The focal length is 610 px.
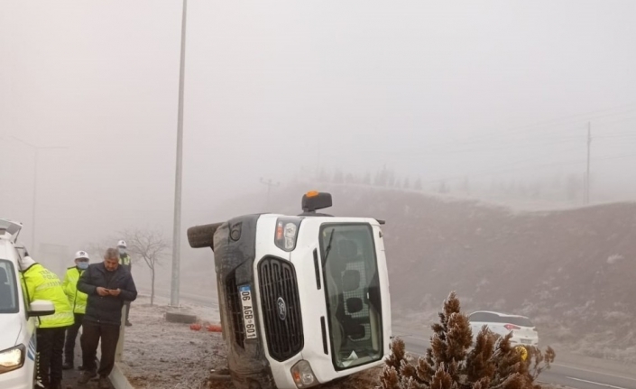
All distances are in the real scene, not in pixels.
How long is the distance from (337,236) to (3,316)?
3.18 m

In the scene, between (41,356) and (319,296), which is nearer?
(319,296)

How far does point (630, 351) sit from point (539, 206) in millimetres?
29026

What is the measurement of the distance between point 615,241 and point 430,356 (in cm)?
3306

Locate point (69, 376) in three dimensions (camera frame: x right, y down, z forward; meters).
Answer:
(-3.22, 2.36, 7.86)

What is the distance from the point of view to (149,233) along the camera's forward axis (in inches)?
1467

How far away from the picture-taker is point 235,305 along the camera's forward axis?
5953 mm

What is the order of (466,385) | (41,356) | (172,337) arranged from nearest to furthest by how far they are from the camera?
(466,385), (41,356), (172,337)

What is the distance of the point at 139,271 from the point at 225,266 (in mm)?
64085

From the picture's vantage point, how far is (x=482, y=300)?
32969 mm

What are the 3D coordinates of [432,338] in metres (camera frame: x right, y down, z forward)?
(0.71, 0.90, 3.77)

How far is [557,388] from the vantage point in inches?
370

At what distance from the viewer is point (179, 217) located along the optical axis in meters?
18.4

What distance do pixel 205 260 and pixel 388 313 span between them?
190 ft

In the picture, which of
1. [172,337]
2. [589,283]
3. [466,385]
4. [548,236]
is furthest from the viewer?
[548,236]

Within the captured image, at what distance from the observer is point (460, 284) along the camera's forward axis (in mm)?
35844

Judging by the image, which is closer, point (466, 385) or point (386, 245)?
point (466, 385)

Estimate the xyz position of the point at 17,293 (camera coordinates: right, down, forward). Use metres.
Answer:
(-2.96, 0.98, 5.98)

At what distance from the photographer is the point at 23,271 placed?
21.4 feet

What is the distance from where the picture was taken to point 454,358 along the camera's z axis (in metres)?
3.63

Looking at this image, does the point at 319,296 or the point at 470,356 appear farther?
the point at 319,296

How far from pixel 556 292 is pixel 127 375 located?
27.0 metres

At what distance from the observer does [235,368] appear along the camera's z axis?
5.92 metres
